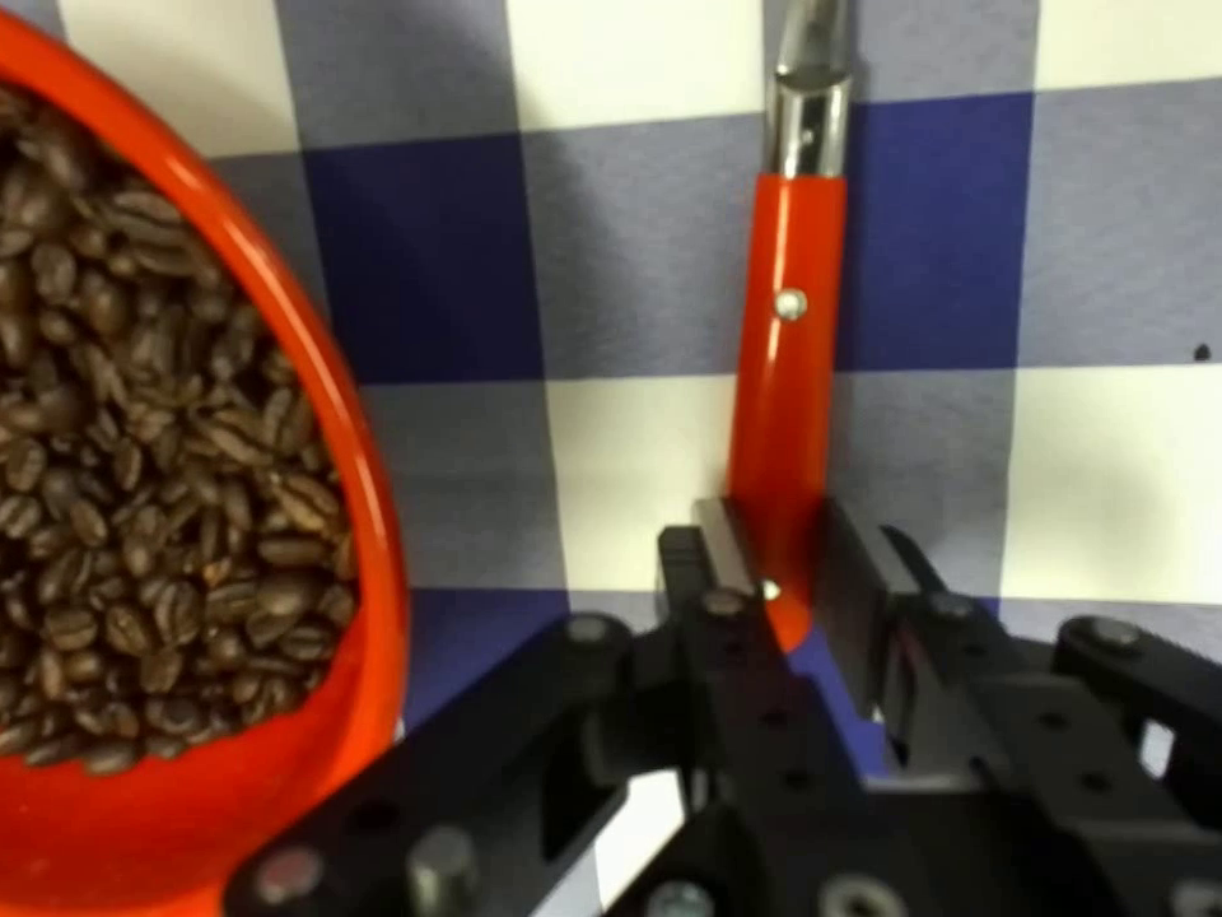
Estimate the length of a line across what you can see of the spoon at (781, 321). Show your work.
Physical span ≈ 1.5 cm
Opposite edges: (744, 318), (836, 327)
Span in pixels = √((836 - 744)² + (327 - 318)²) = 92 px
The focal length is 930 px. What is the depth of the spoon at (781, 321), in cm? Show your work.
Depth = focal length × physical span / span in pixels = 930 × 1.5 / 92 = 15.2 cm
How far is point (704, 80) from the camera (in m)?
0.15
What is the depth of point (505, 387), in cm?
17.6
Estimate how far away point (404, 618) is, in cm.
14.3
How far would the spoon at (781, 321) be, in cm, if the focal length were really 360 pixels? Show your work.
Depth = focal length × physical span / span in pixels = 360 × 1.5 / 92 = 5.9 cm
